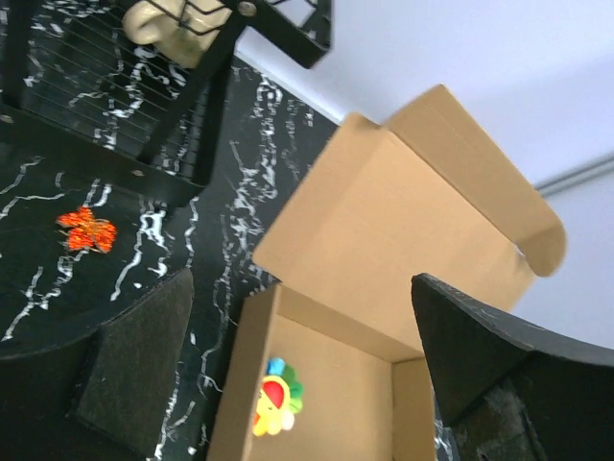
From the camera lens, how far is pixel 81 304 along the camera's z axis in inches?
12.02

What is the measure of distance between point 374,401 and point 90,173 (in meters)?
0.417

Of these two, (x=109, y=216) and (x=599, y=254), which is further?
(x=599, y=254)

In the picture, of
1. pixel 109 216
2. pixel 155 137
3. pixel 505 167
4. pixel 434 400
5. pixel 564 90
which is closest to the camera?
pixel 155 137

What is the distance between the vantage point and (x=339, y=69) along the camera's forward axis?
1.967 feet

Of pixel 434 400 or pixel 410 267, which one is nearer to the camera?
pixel 410 267

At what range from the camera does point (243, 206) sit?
0.456 meters

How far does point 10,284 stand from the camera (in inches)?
11.00

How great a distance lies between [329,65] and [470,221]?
0.339 meters

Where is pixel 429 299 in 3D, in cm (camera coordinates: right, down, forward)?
(4.1, 2.2, 12.7)

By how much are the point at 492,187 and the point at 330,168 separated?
7.62 inches

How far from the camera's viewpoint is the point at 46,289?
29.4 centimetres

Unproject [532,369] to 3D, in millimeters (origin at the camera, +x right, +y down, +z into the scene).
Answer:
(45, 27, 74)

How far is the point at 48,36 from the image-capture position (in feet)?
1.205

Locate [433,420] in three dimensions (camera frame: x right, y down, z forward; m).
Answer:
(0.152, 0.226, 0.451)

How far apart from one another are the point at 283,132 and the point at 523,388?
0.520 meters

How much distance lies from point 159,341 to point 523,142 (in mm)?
813

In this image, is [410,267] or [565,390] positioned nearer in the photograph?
[565,390]

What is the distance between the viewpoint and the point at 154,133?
286 millimetres

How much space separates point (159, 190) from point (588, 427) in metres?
0.349

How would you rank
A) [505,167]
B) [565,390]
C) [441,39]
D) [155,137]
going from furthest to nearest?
[441,39], [505,167], [155,137], [565,390]

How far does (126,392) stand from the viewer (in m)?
0.092

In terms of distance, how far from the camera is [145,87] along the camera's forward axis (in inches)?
16.65
